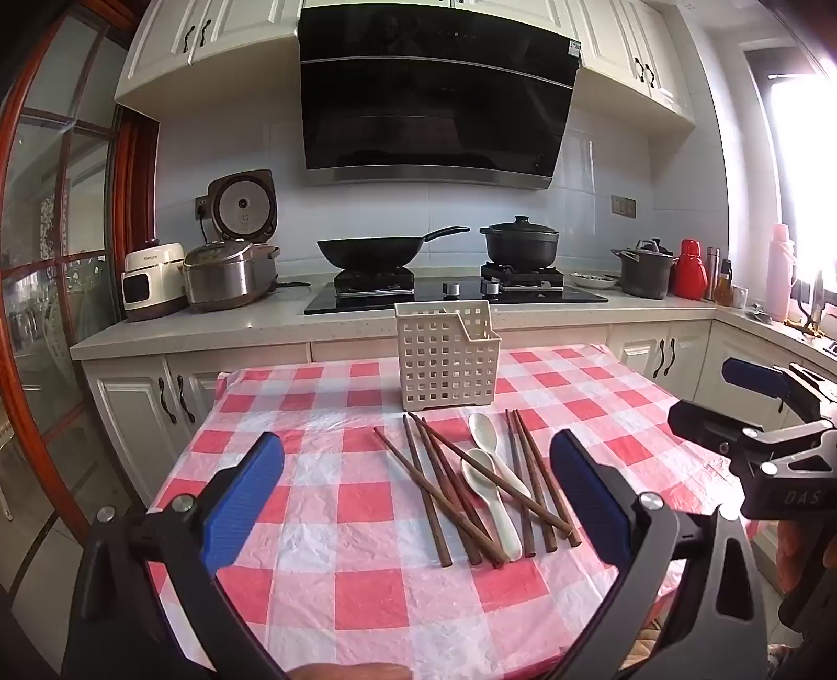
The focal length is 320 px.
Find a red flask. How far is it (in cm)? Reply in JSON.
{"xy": [690, 272], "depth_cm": 88.8}
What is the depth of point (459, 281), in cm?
106.2
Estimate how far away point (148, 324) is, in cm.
70.0
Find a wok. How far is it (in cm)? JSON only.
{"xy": [385, 253], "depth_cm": 80.2}
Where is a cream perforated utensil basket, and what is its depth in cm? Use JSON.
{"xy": [449, 346], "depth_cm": 44.4}
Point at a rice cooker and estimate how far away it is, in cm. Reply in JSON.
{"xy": [152, 277], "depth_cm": 71.4}
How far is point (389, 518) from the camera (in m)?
0.280
